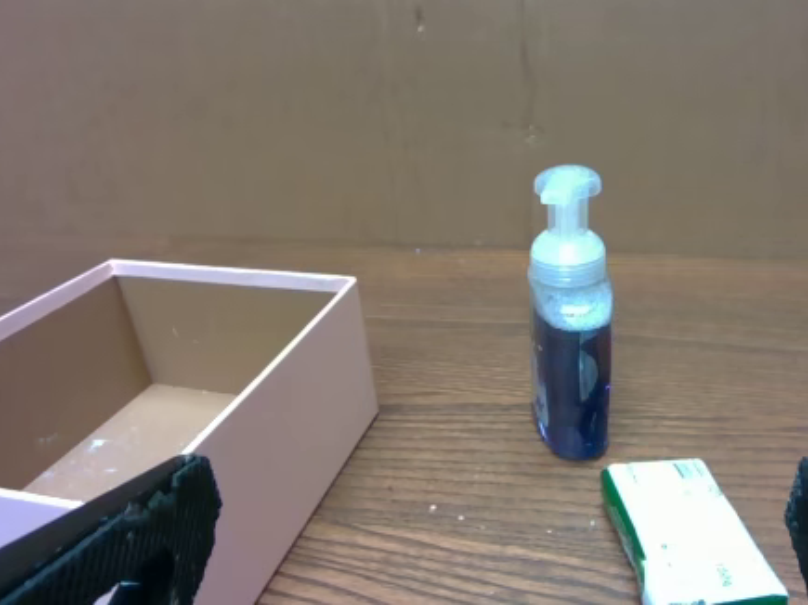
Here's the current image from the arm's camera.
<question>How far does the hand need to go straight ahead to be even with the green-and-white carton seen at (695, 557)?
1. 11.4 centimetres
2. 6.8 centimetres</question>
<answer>1</answer>
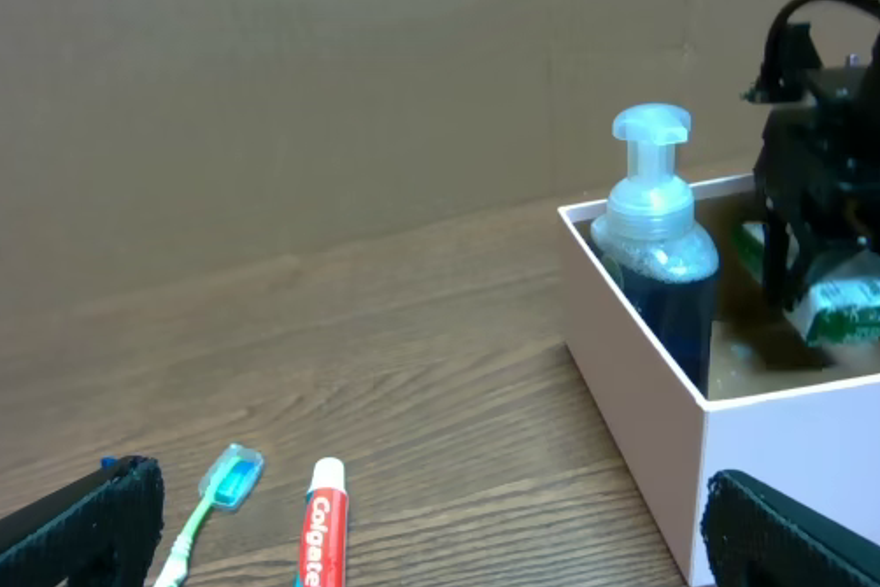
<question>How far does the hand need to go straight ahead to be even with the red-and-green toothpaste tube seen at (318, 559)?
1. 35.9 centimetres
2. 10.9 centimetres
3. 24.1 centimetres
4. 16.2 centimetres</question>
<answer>2</answer>
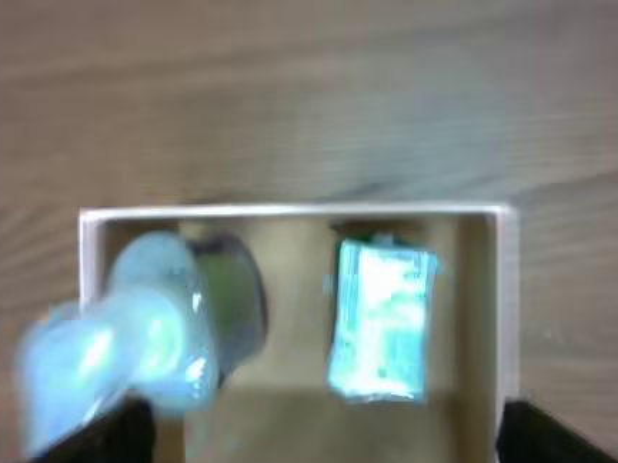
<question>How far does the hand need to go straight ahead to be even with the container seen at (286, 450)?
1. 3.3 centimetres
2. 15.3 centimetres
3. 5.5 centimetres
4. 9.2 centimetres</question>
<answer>2</answer>
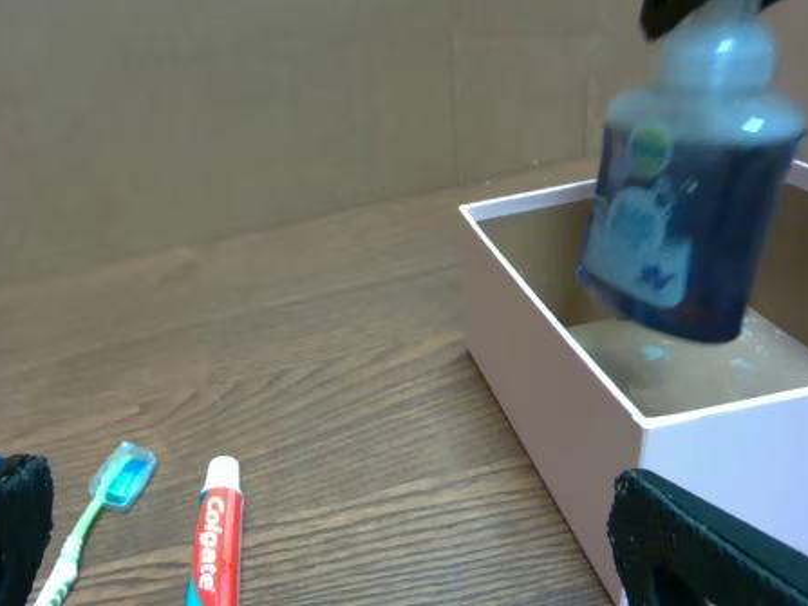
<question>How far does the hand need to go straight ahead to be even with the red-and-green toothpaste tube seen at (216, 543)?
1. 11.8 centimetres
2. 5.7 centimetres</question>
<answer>1</answer>
